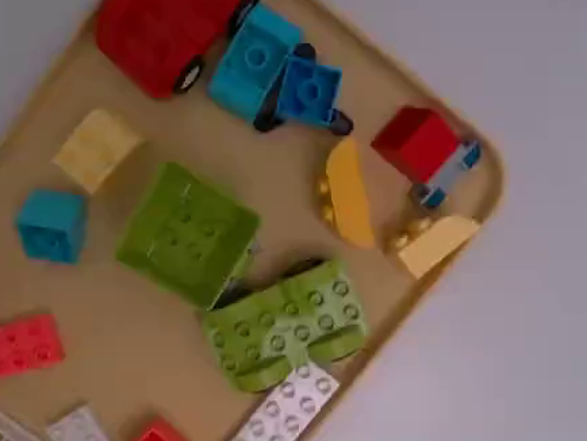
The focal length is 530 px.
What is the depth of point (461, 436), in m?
0.356
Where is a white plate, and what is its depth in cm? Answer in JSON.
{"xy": [276, 424], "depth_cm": 34.1}
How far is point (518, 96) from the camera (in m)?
0.329
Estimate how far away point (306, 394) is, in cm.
33.9
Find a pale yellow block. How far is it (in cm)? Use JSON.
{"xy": [96, 149], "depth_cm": 31.2}
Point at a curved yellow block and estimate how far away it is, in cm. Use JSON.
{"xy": [346, 199], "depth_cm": 30.4}
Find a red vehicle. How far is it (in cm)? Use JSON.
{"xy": [167, 27], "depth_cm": 29.5}
